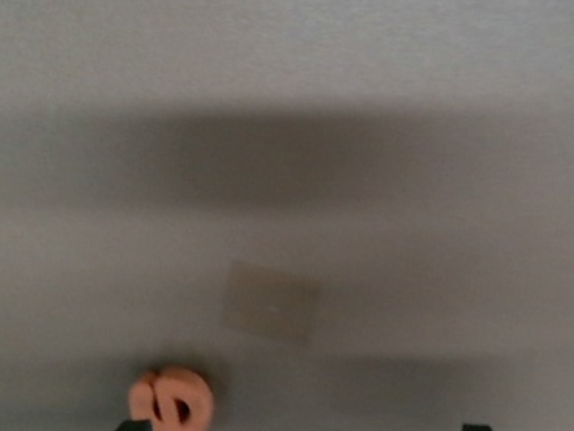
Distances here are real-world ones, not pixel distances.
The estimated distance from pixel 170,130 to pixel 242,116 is 22 millimeters.
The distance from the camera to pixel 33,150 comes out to 194 millimeters.
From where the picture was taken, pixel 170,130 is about 187 millimeters away.
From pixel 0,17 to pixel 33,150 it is 39 millimeters.
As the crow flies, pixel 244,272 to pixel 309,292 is 22 millimeters.
